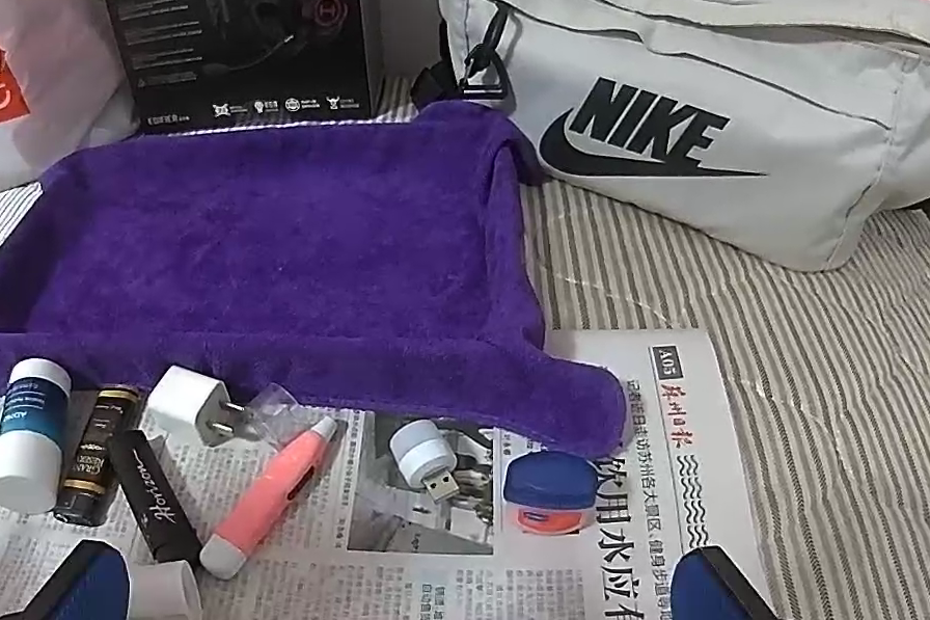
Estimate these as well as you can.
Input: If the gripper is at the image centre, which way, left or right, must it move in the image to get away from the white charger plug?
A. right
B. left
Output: A.
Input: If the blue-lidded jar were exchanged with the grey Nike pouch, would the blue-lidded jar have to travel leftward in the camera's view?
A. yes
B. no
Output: B.
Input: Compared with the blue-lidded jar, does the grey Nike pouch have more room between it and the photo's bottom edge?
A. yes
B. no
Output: A.
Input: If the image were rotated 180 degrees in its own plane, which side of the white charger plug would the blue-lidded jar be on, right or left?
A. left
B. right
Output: A.
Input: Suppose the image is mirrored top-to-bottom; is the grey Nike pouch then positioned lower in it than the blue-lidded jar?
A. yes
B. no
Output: A.
